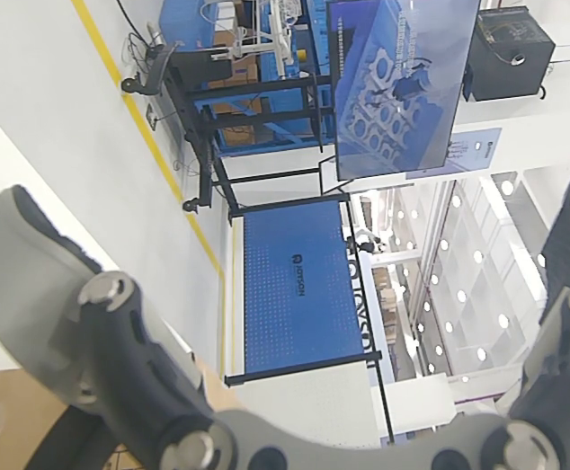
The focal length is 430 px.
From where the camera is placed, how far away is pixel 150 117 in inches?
97.19

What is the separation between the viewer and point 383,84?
2356 mm

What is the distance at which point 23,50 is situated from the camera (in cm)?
141.9

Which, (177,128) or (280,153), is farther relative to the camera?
(280,153)

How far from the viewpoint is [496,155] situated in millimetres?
3494

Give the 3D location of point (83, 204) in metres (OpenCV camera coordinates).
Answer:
(-0.747, -0.120, 1.742)

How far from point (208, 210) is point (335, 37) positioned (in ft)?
5.926

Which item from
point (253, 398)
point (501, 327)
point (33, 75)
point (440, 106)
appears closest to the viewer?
point (33, 75)

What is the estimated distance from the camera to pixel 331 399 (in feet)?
10.247

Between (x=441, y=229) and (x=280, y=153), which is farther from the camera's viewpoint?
(x=441, y=229)

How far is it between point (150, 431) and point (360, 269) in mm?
3633

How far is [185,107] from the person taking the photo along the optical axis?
261.6 cm

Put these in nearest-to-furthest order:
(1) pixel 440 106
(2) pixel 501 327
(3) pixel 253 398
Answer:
(1) pixel 440 106 < (3) pixel 253 398 < (2) pixel 501 327

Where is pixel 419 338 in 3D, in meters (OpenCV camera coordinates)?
(2.082, 1.618, 6.748)

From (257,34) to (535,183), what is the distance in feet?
14.199

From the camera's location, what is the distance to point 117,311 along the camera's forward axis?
9.0 centimetres

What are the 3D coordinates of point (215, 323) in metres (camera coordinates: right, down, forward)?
(-0.491, 0.626, 3.380)

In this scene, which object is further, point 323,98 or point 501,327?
point 501,327

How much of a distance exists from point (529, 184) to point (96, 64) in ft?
17.363

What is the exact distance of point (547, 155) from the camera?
3.517 m

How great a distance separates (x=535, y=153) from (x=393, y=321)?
12.622ft

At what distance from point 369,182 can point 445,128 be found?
1.083 metres

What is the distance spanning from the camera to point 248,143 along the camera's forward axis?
3444 mm
